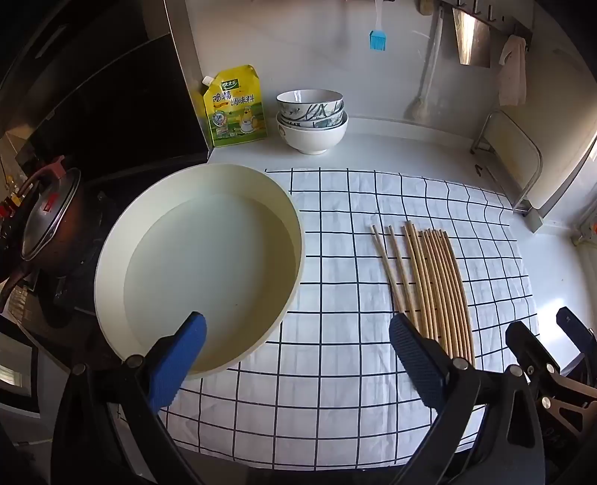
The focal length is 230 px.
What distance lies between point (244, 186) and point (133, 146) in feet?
1.177

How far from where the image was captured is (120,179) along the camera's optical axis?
0.453m

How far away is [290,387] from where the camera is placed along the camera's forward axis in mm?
228

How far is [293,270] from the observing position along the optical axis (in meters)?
0.278

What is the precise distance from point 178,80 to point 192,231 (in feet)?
0.956

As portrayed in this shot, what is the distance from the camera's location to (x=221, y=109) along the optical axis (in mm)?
403

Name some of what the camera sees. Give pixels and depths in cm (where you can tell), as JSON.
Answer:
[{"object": "cloth", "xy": [335, 261], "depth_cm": 30.7}, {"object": "cream round basin", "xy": [112, 268], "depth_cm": 25.3}, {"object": "yellow seasoning pouch", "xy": [234, 106], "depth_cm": 40.6}, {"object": "lidded pot", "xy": [49, 215]}]

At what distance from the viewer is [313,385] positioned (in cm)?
22.8

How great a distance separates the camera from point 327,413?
8.23 inches

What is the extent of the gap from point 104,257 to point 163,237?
0.102 metres

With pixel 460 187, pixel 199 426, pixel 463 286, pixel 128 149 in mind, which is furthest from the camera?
pixel 128 149

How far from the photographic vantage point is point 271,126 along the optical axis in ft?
1.500

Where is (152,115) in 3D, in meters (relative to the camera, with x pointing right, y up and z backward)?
(-0.302, 0.280, -0.340)

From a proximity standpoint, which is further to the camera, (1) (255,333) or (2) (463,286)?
(2) (463,286)

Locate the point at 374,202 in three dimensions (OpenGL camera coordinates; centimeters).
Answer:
(12.6, 7.9, -35.6)

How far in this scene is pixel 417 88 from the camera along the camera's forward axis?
35.6cm

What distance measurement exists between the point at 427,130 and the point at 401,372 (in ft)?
1.710

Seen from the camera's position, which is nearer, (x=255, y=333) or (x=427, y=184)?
(x=255, y=333)
